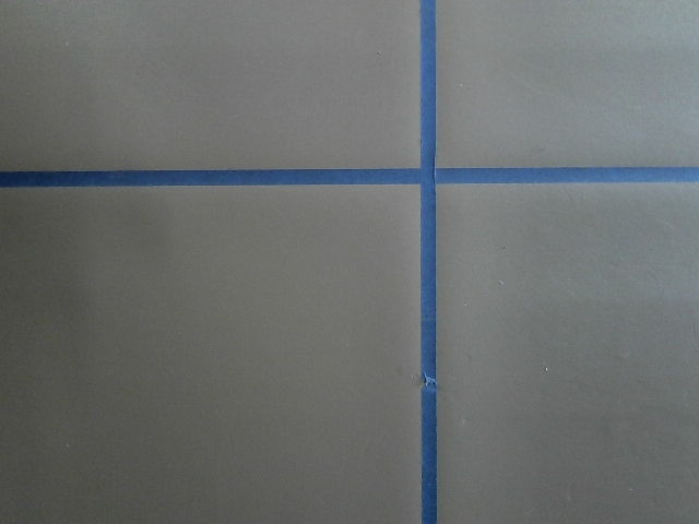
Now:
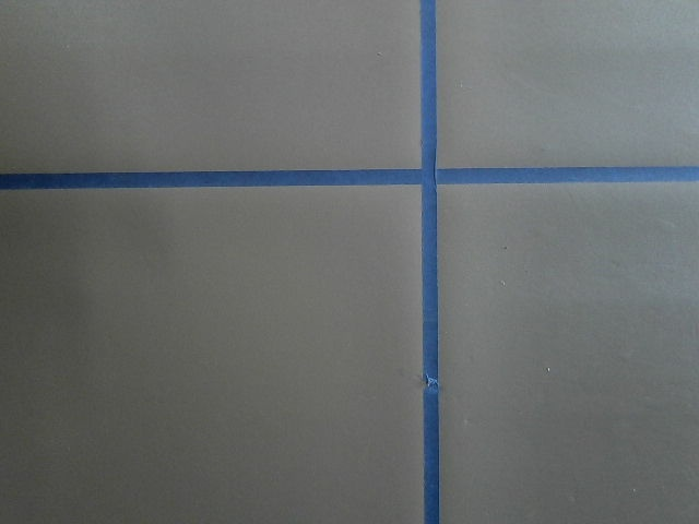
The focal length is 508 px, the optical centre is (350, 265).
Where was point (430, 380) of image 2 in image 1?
[428, 379]
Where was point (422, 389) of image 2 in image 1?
[420, 388]
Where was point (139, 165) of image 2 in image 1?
[138, 163]
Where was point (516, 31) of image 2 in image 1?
[515, 30]
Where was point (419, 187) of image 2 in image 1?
[418, 186]
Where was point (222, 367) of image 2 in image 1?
[220, 365]
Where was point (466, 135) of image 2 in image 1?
[466, 135]
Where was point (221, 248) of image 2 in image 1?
[220, 246]
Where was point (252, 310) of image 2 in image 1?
[251, 309]
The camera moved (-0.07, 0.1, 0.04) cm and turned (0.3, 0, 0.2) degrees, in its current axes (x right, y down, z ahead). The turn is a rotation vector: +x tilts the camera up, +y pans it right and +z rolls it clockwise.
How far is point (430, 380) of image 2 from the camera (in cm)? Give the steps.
In image 1: (428, 379)
Lens distortion: small
Corrected for the turn = (428, 379) rotated by (-0.3, 0, -0.2) degrees = (428, 382)
Disparity in x = 428 - 430 = -2 px, too small to triangulate
Depth by eye ≈ 33.1 cm
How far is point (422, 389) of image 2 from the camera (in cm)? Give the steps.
In image 1: (420, 388)
Lens distortion: small
Corrected for the turn = (420, 388) rotated by (-0.3, 0, -0.2) degrees = (421, 391)
Disparity in y = 391 - 389 = 2 px, too small to triangulate
Depth by eye ≈ 33.1 cm
